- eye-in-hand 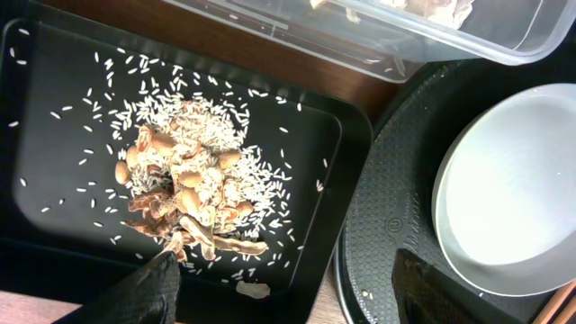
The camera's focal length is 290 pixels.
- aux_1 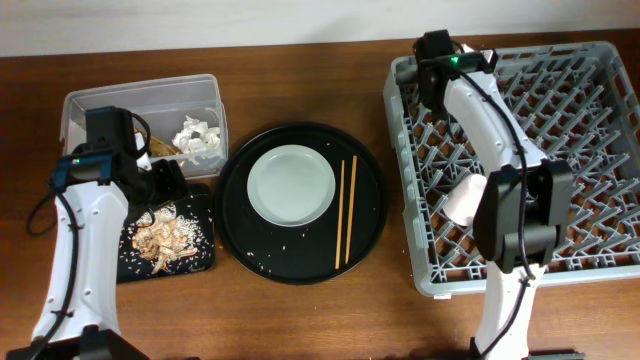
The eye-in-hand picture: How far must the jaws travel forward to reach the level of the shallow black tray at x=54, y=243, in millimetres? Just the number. 108
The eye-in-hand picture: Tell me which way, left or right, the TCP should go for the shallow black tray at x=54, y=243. left
